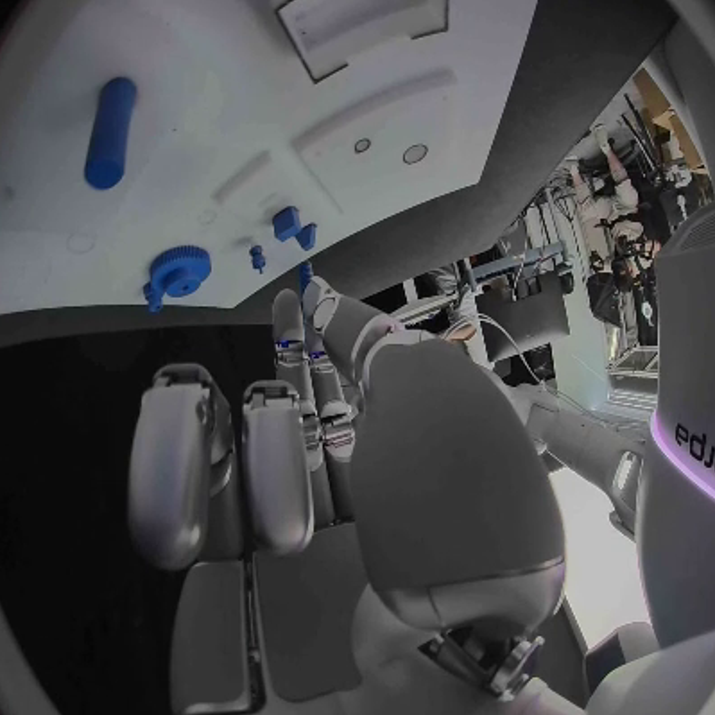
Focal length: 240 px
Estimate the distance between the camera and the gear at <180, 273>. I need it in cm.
18.9 centimeters
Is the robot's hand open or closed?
It is partly closed, with the thumb and some fingertips brought together and two other fingers curled in.
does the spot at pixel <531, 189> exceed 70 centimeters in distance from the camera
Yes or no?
no
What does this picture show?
A grey robotic hand reaches toward a white surface holding several small blue parts, with a cluttered workspace in the background.
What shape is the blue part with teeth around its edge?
It is round, like a disc.
